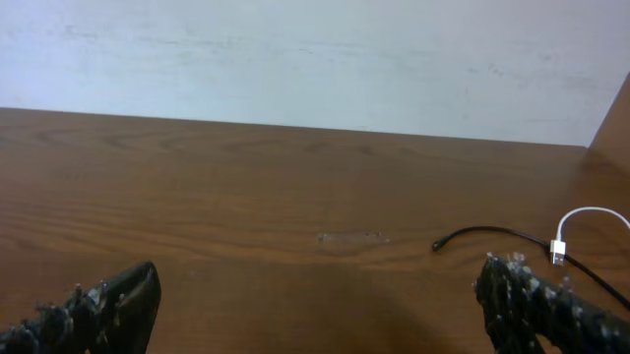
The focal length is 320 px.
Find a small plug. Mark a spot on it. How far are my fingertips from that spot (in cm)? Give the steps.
Where the fingertips would meet: pixel (311, 292), depth ≈ 9.5 cm
Small plug: pixel (558, 246), depth ≈ 34.9 cm
Forward = object depth - fingertip depth = 34.9 - 9.5 = 25.4 cm
Right of the fingertips ≈ 27.3 cm
Down from the fingertips ≈ 4.3 cm
Distance = √(forward² + right² + down²) = √(25.4² + 27.3² + 4.3²) = 37.5 cm
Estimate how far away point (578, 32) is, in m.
0.53
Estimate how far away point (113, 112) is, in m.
0.61
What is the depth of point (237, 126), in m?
0.61
